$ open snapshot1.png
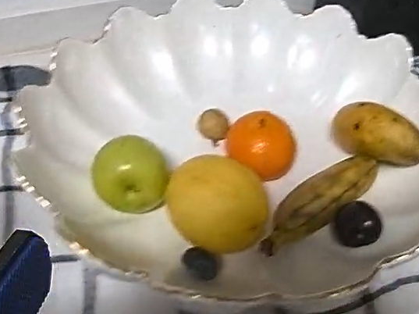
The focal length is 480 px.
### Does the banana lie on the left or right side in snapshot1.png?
Right.

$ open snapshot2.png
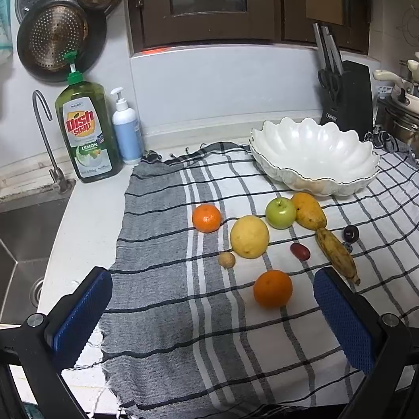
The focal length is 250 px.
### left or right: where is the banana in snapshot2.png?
Right.

